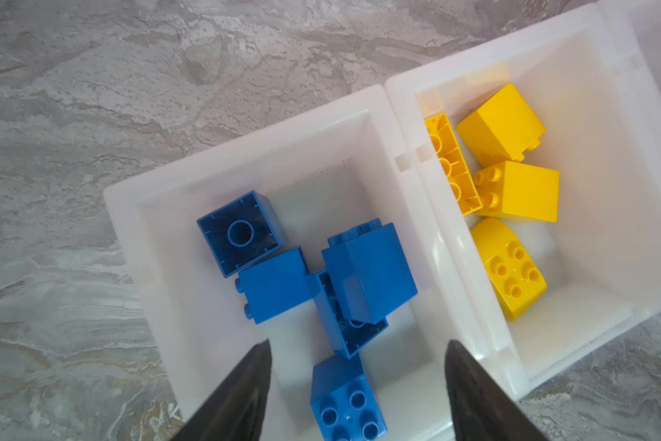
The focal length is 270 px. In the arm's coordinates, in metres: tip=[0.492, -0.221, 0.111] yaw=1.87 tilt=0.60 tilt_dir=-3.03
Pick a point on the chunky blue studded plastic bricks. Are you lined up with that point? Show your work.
Chunky blue studded plastic bricks: pixel (368, 273)
Going straight down, the gripper lands at: (342, 313)
Offset right in the picture ≈ 0.011 m
Offset up in the picture ≈ 0.023 m
Picture right, in the arm's axes = (cos(yaw), sin(yaw)) = (cos(1.87), sin(1.87)) = (-0.295, 0.956)
Picture up, in the arm's axes = (-sin(yaw), cos(yaw)) = (-0.956, -0.295)
Move = offset right · picture right + offset up · picture up = 0.011 · (-0.295, 0.956) + 0.023 · (-0.956, -0.295) = (-0.025, 0.004) m
New position = tip + move = (0.492, -0.221) + (-0.025, 0.004) = (0.467, -0.217) m
Length of the move = √((-0.025)² + 0.004²) = 0.025 m
Lined up (within 0.02 m)? 0.025 ≥ 0.02, so no
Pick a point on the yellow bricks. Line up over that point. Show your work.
Yellow bricks: pixel (516, 189)
Going straight down, the gripper lands at: (342, 313)
Offset right in the picture ≈ 0.110 m
Offset up in the picture ≈ 0.067 m
Picture right, in the arm's axes = (cos(yaw), sin(yaw)) = (cos(1.87), sin(1.87)) = (-0.295, 0.956)
Picture up, in the arm's axes = (-sin(yaw), cos(yaw)) = (-0.956, -0.295)
Move = offset right · picture right + offset up · picture up = 0.110 · (-0.295, 0.956) + 0.067 · (-0.956, -0.295) = (-0.097, 0.085) m
New position = tip + move = (0.492, -0.221) + (-0.097, 0.085) = (0.395, -0.136) m
Length of the move = √((-0.097)² + 0.085²) = 0.129 m
Lined up already (within 0.02 m)? 0.129 ≥ 0.02, so no
